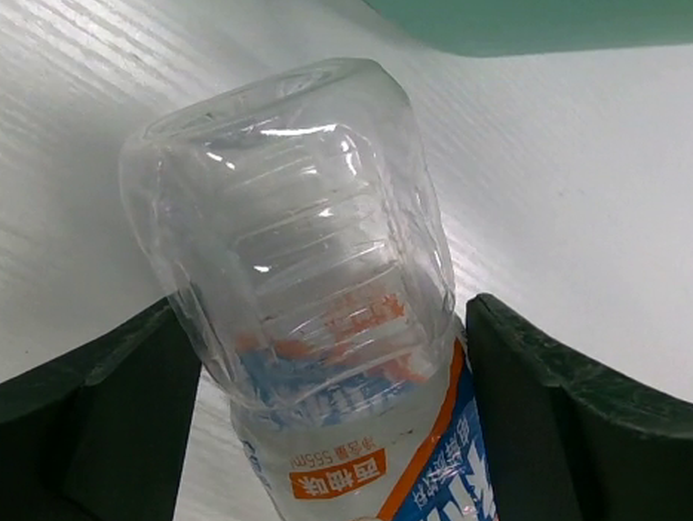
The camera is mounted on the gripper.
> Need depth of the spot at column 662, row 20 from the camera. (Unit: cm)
approximately 10.6 centimetres
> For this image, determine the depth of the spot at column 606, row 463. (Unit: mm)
approximately 70 millimetres
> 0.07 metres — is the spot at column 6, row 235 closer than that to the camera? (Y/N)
N
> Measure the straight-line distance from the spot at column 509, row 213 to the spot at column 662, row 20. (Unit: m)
approximately 0.125 metres
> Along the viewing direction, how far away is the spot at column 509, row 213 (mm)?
approximately 227 millimetres
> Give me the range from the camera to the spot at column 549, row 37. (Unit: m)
approximately 0.135 metres
